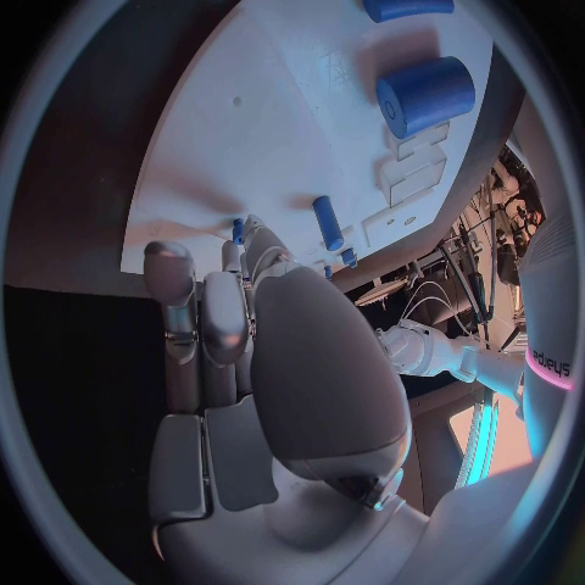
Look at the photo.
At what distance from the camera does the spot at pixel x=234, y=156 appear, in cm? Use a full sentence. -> The camera's distance to the spot at pixel x=234, y=156 comes out to 8.9 centimetres.
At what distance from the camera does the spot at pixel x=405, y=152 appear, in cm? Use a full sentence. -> The camera's distance to the spot at pixel x=405, y=152 comes out to 9.7 centimetres.
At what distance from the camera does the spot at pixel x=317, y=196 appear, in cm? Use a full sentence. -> The camera's distance to the spot at pixel x=317, y=196 comes out to 14.5 centimetres.
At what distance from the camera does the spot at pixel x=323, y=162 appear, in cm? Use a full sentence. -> The camera's distance to the spot at pixel x=323, y=162 comes out to 11.2 centimetres.
